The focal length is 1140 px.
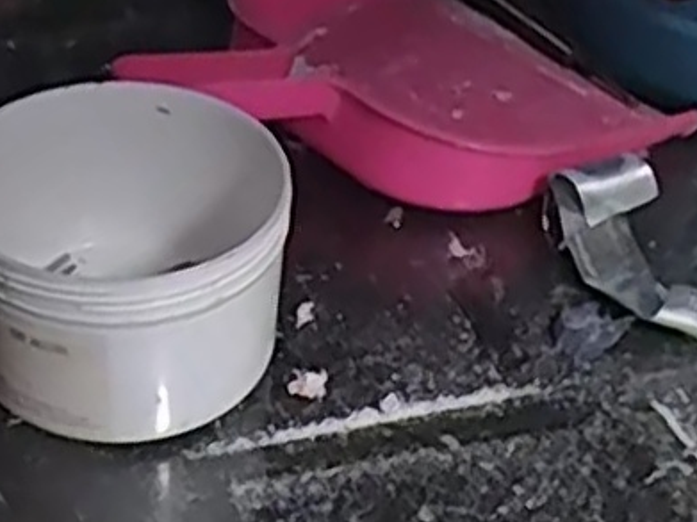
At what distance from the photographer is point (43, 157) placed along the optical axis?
32.4 cm

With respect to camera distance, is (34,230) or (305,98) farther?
(305,98)

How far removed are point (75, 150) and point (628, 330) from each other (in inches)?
6.79

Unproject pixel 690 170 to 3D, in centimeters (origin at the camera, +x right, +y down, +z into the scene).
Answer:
(12.4, -3.3, 43.6)

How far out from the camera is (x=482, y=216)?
0.403 metres

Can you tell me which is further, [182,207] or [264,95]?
[264,95]

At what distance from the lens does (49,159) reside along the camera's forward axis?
32.6 cm

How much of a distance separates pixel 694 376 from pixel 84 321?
0.183 m

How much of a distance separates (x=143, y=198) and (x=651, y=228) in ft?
0.572

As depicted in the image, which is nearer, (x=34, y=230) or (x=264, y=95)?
(x=34, y=230)

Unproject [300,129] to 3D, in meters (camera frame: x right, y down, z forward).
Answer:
(-0.017, -0.045, 0.394)

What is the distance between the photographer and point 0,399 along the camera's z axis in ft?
0.978

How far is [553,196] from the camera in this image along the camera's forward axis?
38.5 centimetres

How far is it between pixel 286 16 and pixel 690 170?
16.4 cm

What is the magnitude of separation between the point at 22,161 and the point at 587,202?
17.9 centimetres

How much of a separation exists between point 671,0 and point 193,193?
21.2 cm

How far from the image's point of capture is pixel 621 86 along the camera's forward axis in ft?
1.541

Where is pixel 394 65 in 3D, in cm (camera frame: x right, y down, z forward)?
(1.7, -7.8, 46.3)

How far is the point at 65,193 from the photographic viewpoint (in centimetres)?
33.3

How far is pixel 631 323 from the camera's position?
0.353 m

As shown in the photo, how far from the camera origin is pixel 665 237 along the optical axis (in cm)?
39.9
